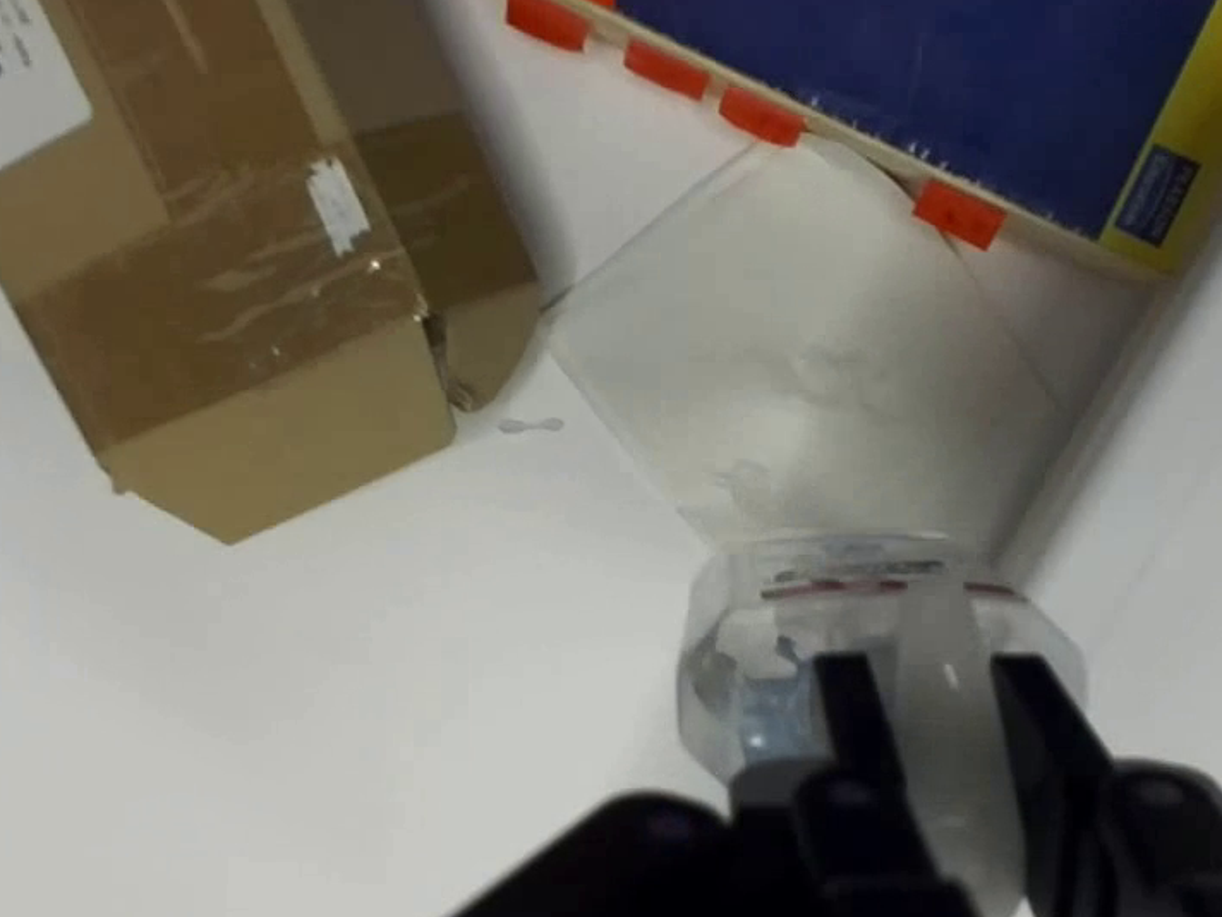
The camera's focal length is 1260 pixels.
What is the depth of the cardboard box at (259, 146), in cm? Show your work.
Physical size ≈ 14.4 cm
Endpoints: (4, 286), (439, 49)
Size in pixels = √((439 - 4)² + (286 - 49)²) = 495 px
Distance from the camera = focal length · physical size / size in pixels = 1260 · 14.4 / 495 = 36.7 cm
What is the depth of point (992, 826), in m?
0.155
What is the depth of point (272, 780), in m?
0.463
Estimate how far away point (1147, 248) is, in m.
0.364
